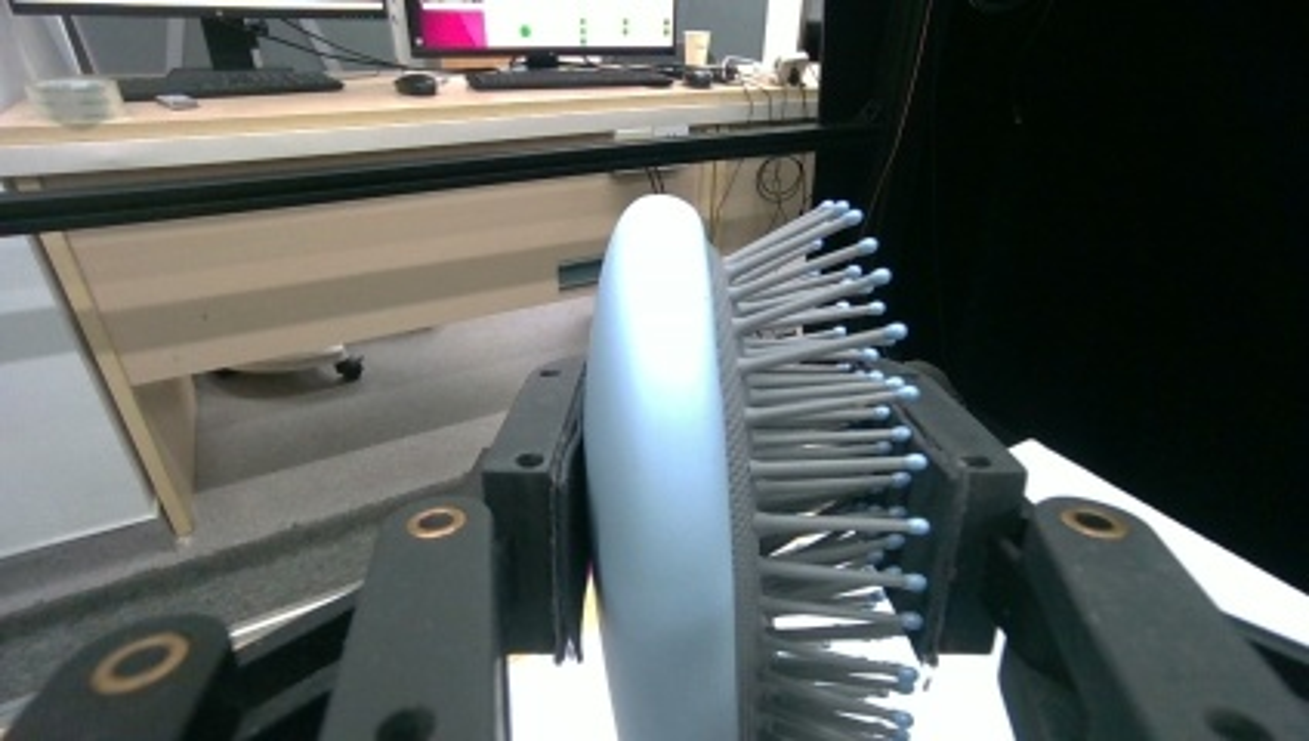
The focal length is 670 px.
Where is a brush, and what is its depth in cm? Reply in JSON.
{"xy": [776, 575], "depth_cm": 8.1}
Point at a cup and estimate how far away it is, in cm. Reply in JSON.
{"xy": [696, 38], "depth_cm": 176.9}
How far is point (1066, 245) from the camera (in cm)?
122.1
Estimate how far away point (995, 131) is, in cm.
128.0
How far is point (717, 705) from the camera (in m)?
0.07
